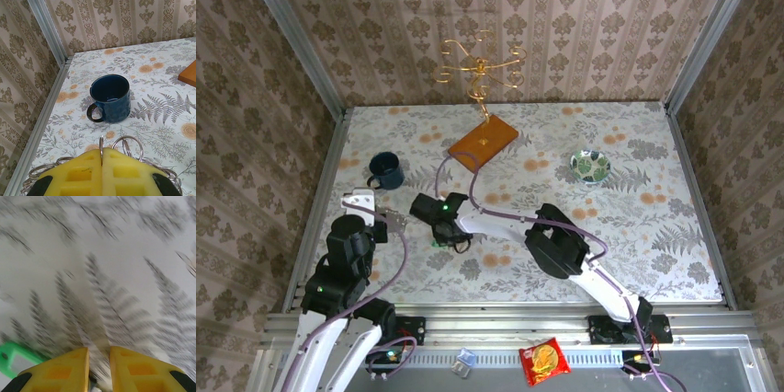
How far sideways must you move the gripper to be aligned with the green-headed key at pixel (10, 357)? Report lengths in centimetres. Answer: Roughly 5.4 cm to the left.
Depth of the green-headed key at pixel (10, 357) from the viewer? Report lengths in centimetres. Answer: I'd estimate 9.5 cm.
